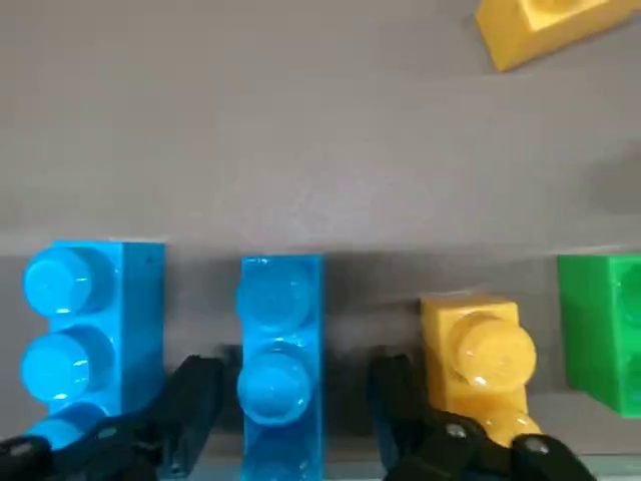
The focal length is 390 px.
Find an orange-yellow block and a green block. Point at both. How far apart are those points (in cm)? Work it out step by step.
Orange-yellow block: pixel (480, 354), depth ≈ 13.4 cm
Green block: pixel (601, 332), depth ≈ 15.7 cm
Offset in the image plane ≈ 5.9 cm
Depth offset = 15.7 - 13.4 = 2.3 cm
Straight-line distance = sqrt(offset in the image plane^2 + depth offset^2) = sqrt(5.9^2 + 2.3^2) = 6.3 cm
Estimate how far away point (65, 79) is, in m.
0.196
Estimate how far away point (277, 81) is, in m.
0.191
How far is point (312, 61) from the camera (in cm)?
19.1
